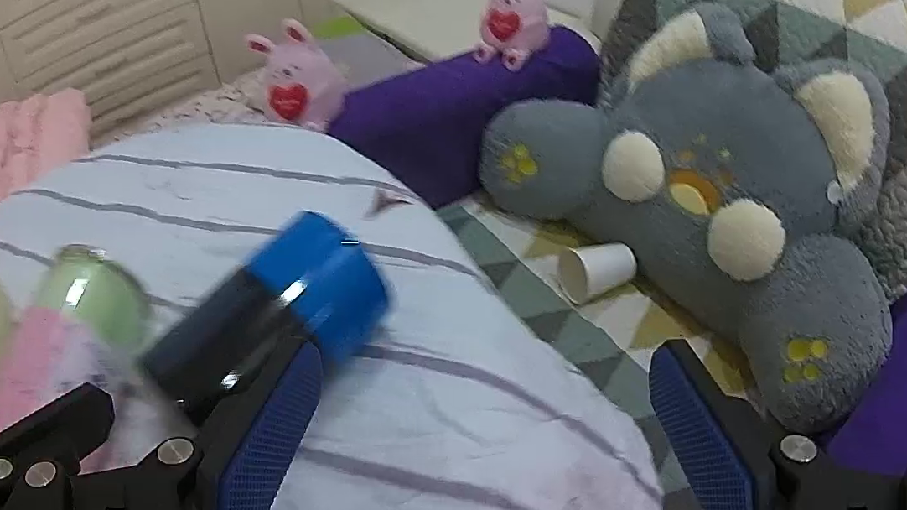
What's your best estimate of how long the white paper cup is (mm)? Number only.
106
distance camera the white paper cup
Use mm. Number only.
641
I'm trying to tell which is farther from the camera, the purple bolster or the patterned pillow.
purple bolster
please estimate depth for the grey plush bear
Use mm. Number only.
568
